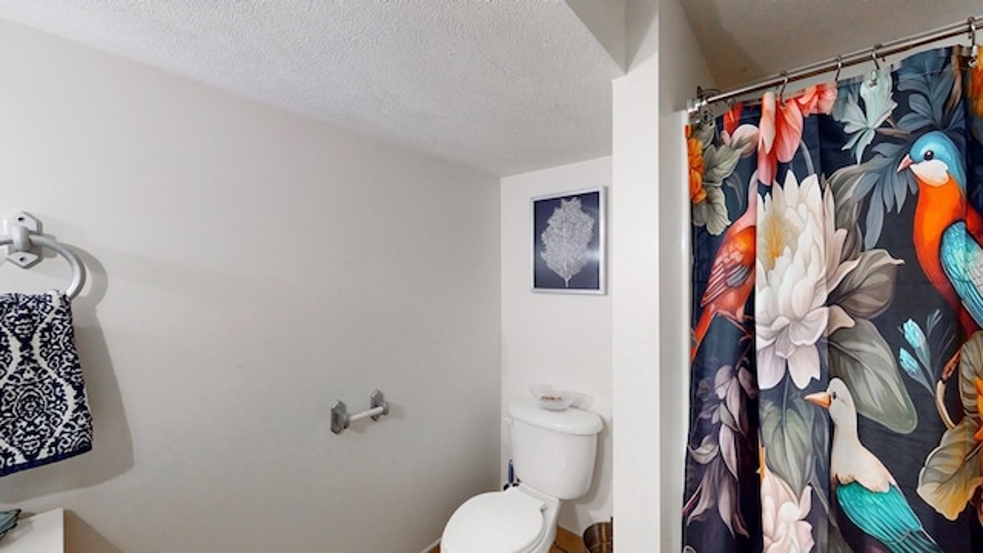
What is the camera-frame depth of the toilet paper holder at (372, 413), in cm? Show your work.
Edge pixels: (330, 423), (388, 402)
True size across the line of sight ≈ 24.7 cm
Size in the image = √((388 − 330)² + (423 − 402)²) = 62 px
Focal length ≈ 370 px
Distance = focal length × true size ÷ size in the image = 370 × 24.7 ÷ 62 = 147.4 cm
